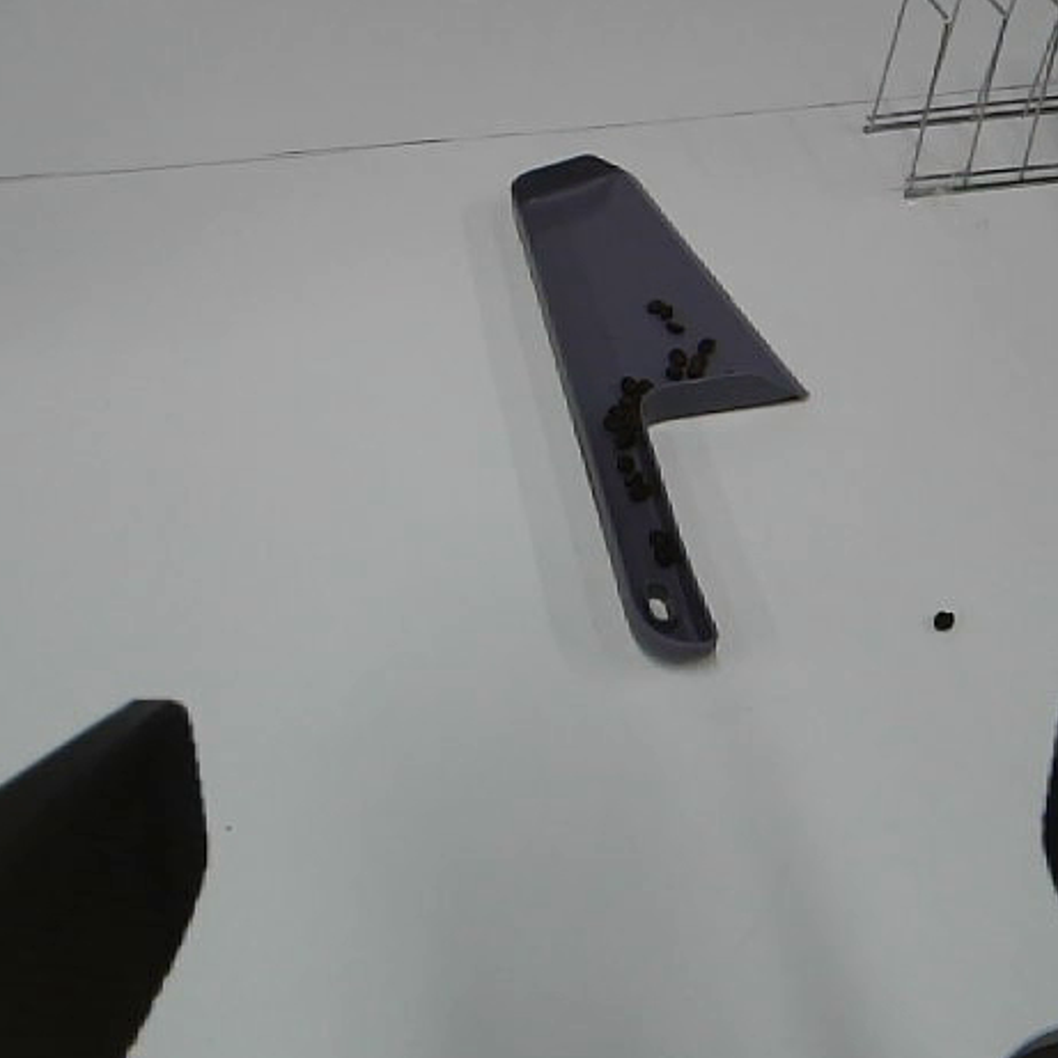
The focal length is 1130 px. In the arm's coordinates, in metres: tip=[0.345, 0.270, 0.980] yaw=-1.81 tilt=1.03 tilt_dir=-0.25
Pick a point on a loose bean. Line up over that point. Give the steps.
Loose bean: at (944, 623)
Going straight down, the gripper lands: below the image
Error right in the image ≈ 0.138 m
Error up in the image ≈ 0.176 m
Image right, in the arm's axes = (cos(yaw), sin(yaw)) = (cos(-1.81), sin(-1.81)) = (-0.237, -0.972)
Image up, in the arm's axes = (-sin(yaw), cos(yaw)) = (0.972, -0.237)
Move = error right × image right + error up × image up = 0.138 × (-0.237, -0.972) + 0.176 × (0.972, -0.237) = (0.138, -0.176) m
Target = tip + move = (0.345, 0.270) + (0.138, -0.176) = (0.483, 0.094) m
Distance to move = √(0.138² + (-0.176)²) = 0.224 m
Already lined up (within 0.02 m)? 0.224 ≥ 0.02, so no
